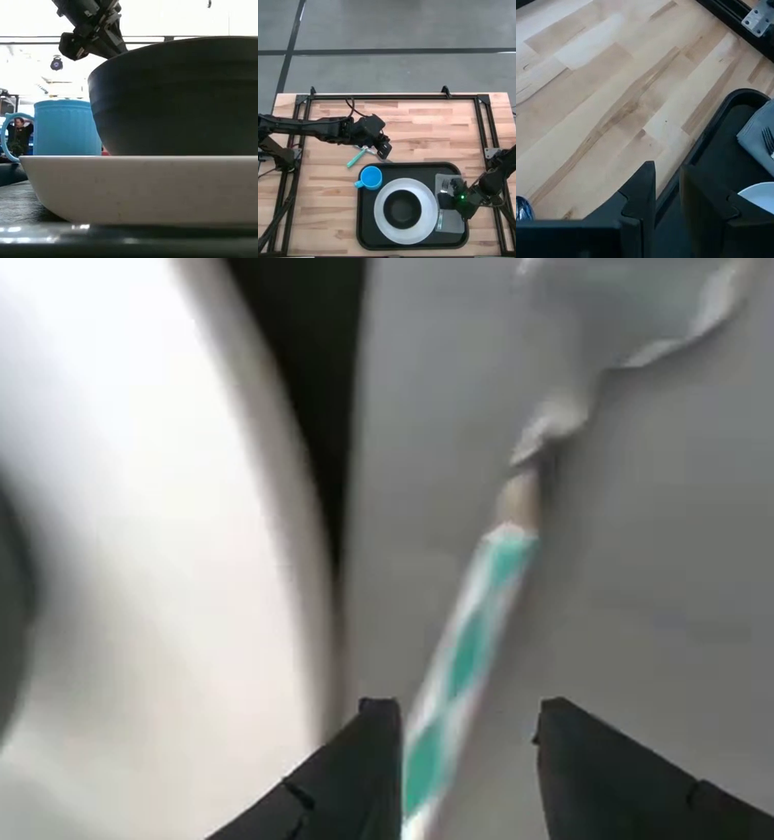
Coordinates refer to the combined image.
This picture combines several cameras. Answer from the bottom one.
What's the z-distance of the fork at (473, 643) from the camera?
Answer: approximately 0.130 metres
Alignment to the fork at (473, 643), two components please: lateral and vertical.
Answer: left: 0.000 metres, up: 0.005 metres
